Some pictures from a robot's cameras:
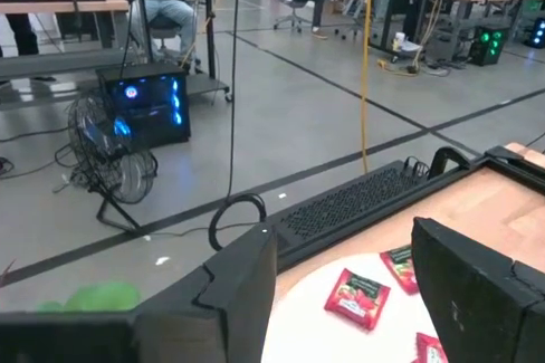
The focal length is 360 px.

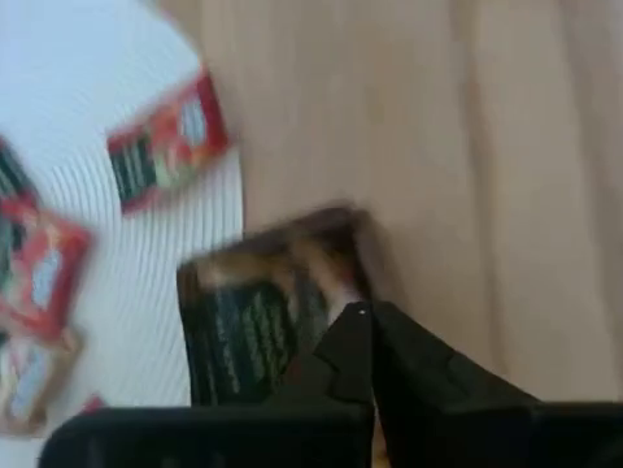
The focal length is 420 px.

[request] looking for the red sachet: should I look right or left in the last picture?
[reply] left
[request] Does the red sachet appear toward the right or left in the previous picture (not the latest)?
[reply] right
